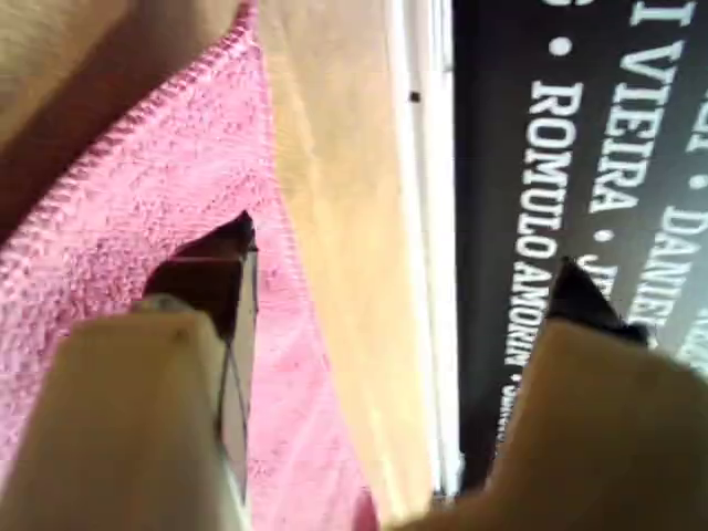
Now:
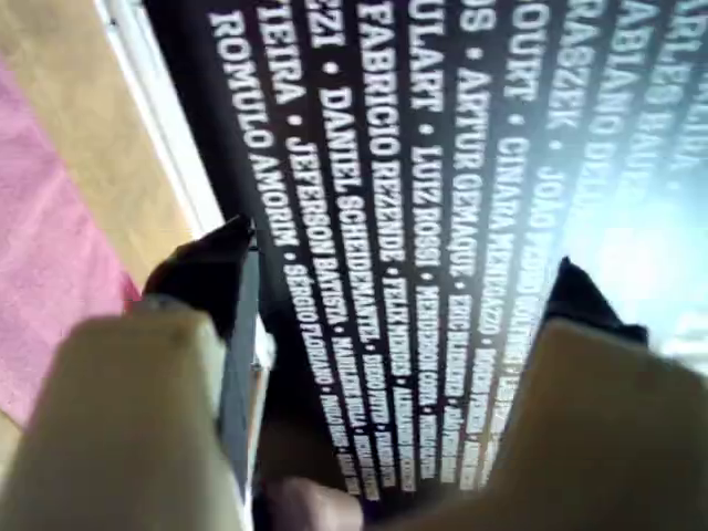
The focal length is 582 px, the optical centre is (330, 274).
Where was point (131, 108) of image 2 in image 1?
[399, 219]
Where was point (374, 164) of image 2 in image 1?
[700, 306]
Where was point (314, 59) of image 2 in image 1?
[674, 162]
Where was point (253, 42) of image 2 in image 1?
[584, 127]
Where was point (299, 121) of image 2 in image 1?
[608, 236]
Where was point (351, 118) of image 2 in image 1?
[693, 246]
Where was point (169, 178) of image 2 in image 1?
[415, 300]
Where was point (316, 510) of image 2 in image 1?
out of view
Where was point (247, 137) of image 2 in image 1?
[519, 244]
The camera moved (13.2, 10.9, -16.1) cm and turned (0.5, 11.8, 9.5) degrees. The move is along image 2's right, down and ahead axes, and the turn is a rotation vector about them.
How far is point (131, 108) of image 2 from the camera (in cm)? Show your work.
Match in image 1: (399, 219)
Lens distortion: small
With the camera's turn undone = (399, 219) rotated by (-0.5, -11.8, -9.5) degrees = (270, 224)
Shift in x = 270 - 131 = 139 px
Pixels from centre = 270 - 330 = -60 px
Depth = (focal length * move right - pixels from centre * move ahead) / shift = (582 * 13.2 - (-60) * (-16.1)) / 139 = (7682.4 - 966) / 139 = 6716.4 / 139 = 48.3 cm
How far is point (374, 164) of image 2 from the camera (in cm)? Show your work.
Match in image 1: (700, 306)
Lens distortion: small
With the camera's turn undone = (700, 306) rotated by (-0.5, -11.8, -9.5) degrees = (550, 262)
Shift in x = 550 - 374 = 176 px
Pixels from centre = 550 - 330 = 220 px
Depth = (focal length * move right - pixels from centre * move ahead) / shift = (582 * 13.2 - 220 * (-16.1)) / 176 = (7682.4 - (-3542)) / 176 = 11224.4 / 176 = 63.8 cm
